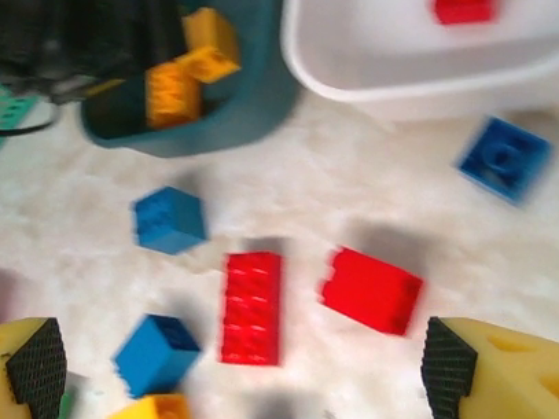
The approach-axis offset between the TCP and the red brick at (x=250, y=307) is 0.170 metres.
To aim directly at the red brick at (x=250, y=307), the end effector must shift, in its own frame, down.
